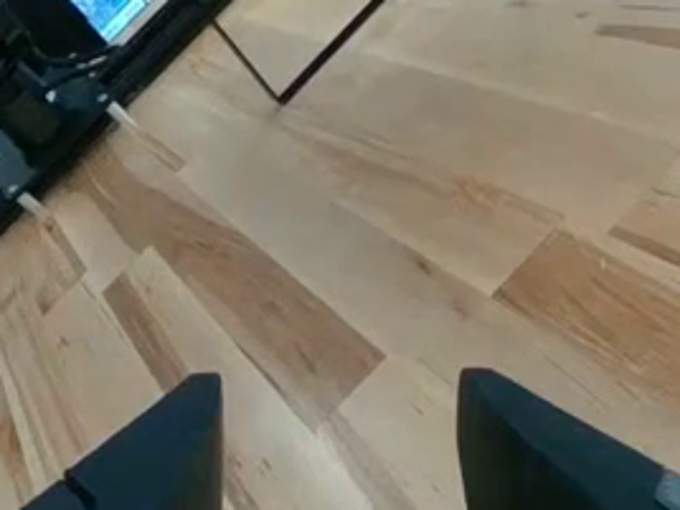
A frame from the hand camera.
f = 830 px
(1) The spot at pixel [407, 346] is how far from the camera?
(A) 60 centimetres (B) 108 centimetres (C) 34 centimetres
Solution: C
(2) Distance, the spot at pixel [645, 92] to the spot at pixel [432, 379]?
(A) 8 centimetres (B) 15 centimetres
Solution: B
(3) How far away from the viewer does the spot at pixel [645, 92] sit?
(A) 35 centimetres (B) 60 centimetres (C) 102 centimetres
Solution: A
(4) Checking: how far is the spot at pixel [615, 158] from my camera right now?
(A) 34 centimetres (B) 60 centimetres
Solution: A
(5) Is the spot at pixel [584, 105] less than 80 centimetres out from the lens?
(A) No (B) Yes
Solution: B
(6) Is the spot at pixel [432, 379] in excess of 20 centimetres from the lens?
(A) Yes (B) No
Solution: A
